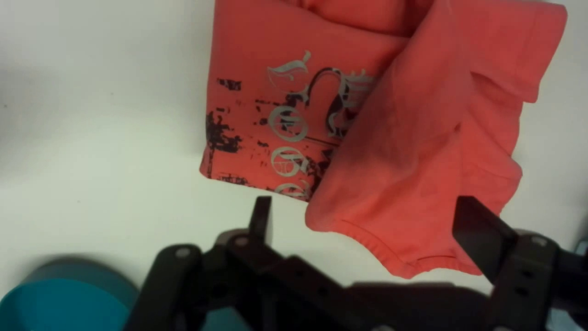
Measured in 3D, the distance from the teal pot located at 69,293 to the coral-red cloth located at 404,119 is 31.7 cm.
The depth at the surface at 149,105 is 24.6 cm.
Ranking the teal pot located at 69,293 and the coral-red cloth located at 404,119 by depth, the farther comes out as the teal pot.
